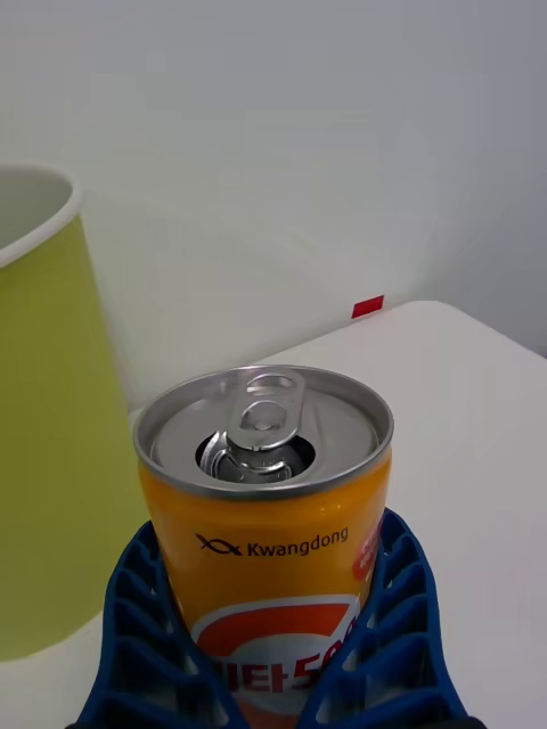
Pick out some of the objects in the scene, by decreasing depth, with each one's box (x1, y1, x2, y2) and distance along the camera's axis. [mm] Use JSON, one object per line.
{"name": "red tape piece", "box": [351, 295, 384, 319], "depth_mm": 521}
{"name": "green paper cup", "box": [0, 165, 146, 660], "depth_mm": 222}

